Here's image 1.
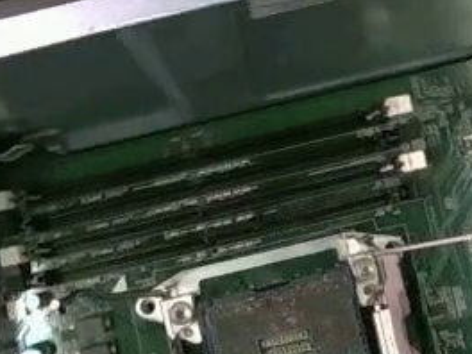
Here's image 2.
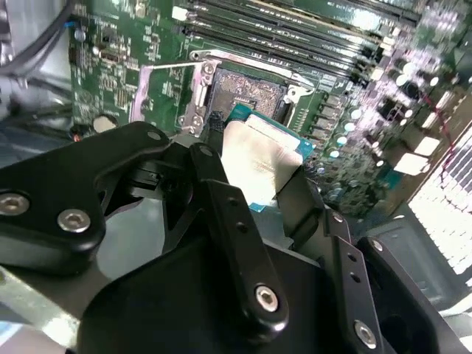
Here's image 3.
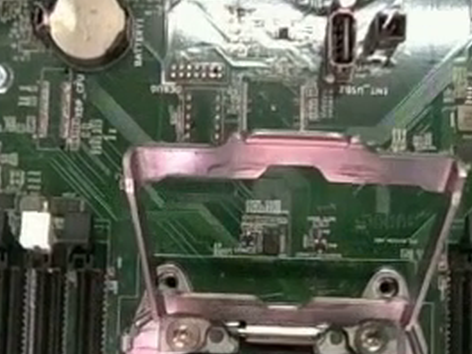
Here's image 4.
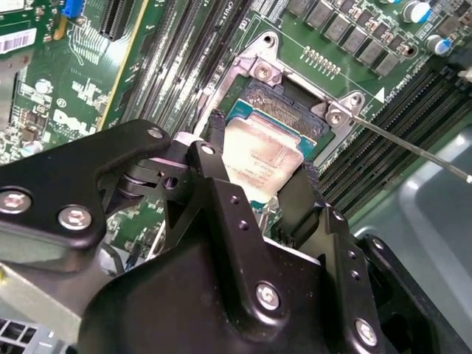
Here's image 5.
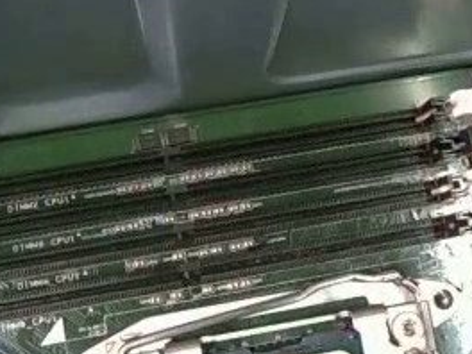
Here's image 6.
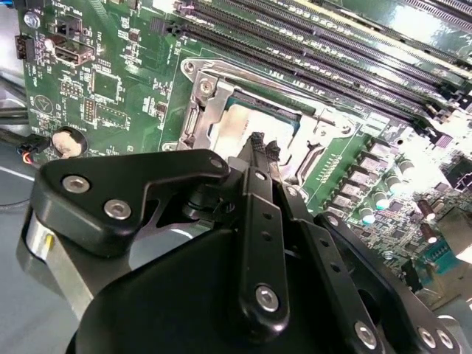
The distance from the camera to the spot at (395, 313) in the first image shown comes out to twenty-five centimetres.
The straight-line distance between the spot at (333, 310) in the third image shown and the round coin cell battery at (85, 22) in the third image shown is ten centimetres.
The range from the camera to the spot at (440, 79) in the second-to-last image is twenty centimetres.
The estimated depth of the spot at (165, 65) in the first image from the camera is nineteen centimetres.
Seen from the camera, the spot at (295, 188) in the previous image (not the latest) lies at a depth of nineteen centimetres.
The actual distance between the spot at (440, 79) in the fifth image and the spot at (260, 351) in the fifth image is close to nine centimetres.
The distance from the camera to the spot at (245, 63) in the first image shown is twenty-one centimetres.
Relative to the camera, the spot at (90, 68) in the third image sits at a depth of nineteen centimetres.
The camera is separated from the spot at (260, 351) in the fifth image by eighteen centimetres.
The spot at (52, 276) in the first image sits twenty-seven centimetres from the camera.
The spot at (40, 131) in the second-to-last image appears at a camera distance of nineteen centimetres.
